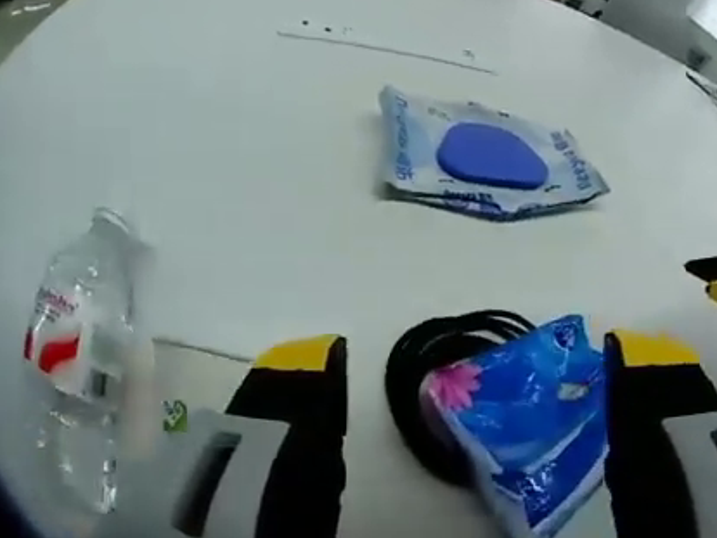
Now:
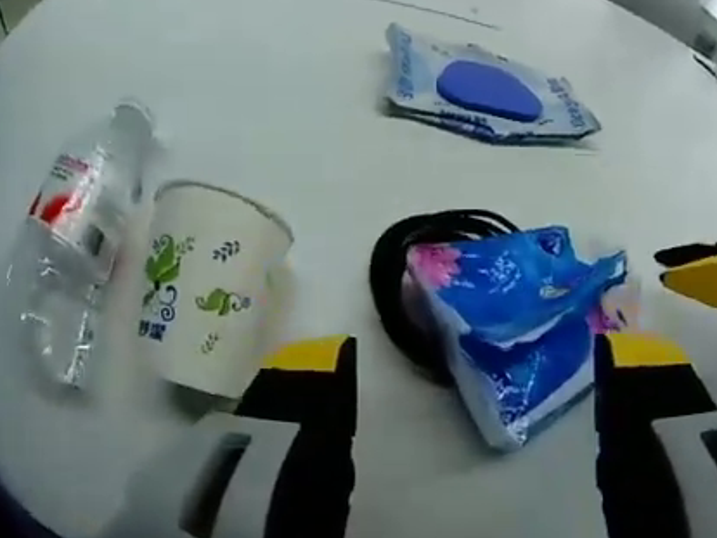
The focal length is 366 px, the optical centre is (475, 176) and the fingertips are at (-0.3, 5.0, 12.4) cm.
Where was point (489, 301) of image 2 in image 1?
[510, 418]
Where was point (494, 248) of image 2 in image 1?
[511, 353]
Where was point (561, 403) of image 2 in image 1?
[584, 495]
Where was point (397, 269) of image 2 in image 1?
[414, 380]
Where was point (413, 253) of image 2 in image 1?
[432, 375]
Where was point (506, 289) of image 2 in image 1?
[527, 401]
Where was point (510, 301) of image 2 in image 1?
[531, 415]
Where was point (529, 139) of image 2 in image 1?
[536, 211]
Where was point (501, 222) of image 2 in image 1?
[516, 320]
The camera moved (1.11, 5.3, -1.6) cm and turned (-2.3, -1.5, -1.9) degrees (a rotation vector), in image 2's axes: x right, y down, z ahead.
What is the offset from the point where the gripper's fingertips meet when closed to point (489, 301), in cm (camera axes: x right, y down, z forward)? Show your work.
Same point in image 1: (510, 418)
Lens distortion: too large to triangulate
Estimated depth ≈ 17.5 cm
Right of the camera ≈ 0.7 cm
Down from the camera ≈ 6.3 cm
Offset = (right, down, depth) - fingertips = (0.7, 6.3, 17.5) - (-0.3, 5.0, 12.4) = (1.0, 1.3, 5.1) cm
Would the fingertips close on that exact spot? no
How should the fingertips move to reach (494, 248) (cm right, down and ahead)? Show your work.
Same point in image 1: (511, 353)
Lens distortion: too large to triangulate
Estimated depth ≈ 20.7 cm
Right of the camera = (x - centre x) * depth / focal length = (494 - 475) * 20.7 / 366 = 1.1 cm
Down from the camera = (y - centre y) * depth / focal length = (248 - 176) * 20.7 / 366 = 4.1 cm
Offset = (right, down, depth) - fingertips = (1.1, 4.1, 20.7) - (-0.3, 5.0, 12.4) = (1.4, -0.9, 8.3) cm
Would the fingertips close on that exact spot? no
